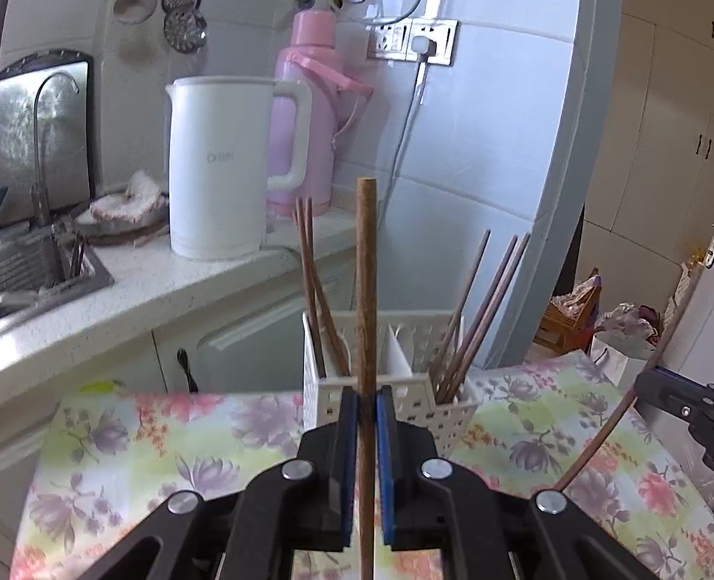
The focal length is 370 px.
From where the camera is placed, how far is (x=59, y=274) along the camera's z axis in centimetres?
53.6

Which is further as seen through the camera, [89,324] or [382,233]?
[382,233]

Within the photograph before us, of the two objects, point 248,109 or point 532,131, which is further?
point 532,131

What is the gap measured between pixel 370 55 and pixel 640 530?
86.2cm

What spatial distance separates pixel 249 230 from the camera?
0.51 m

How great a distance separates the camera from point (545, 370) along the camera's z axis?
20.58 inches

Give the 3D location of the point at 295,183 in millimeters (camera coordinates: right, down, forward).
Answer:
(-95, -165, 548)

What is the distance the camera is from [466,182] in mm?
590

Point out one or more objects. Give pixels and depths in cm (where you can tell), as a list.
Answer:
- pink thermos [322, 140]: 63.2 cm
- sink [10, 274]
- brown chopstick [366, 333]
- floral cloth [142, 441]: 32.2 cm
- white kettle [225, 166]: 43.8 cm
- white perforated utensil basket [333, 399]

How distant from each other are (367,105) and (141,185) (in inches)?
17.40

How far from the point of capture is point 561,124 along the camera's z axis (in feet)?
1.52

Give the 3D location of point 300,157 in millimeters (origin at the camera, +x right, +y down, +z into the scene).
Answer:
(-87, -202, 532)

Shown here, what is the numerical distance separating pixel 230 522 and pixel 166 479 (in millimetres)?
303

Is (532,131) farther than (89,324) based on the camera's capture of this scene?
Yes

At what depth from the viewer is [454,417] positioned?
1.001ft

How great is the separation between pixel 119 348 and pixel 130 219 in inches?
8.05

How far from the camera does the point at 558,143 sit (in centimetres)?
48.7

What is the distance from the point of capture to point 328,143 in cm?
64.5
